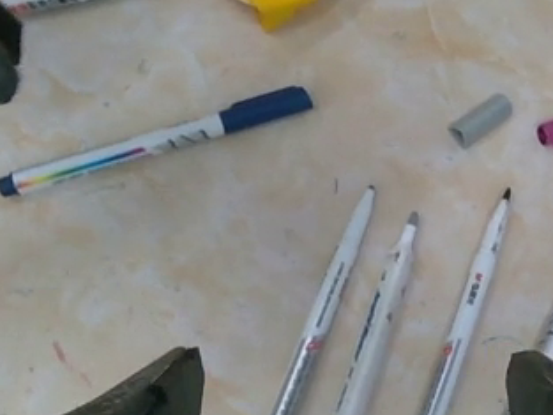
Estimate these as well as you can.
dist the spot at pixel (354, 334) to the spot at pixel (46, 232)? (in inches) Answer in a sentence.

Taking depth into account, the spot at pixel (354, 334) and the spot at pixel (46, 232) are 5.6 in apart.

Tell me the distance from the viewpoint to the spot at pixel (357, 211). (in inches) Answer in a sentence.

The image puts the spot at pixel (357, 211) at a depth of 12.4 in.

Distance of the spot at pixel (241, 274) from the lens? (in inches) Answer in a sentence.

The distance from the camera to the spot at pixel (241, 274) comes out to 12.3 in.

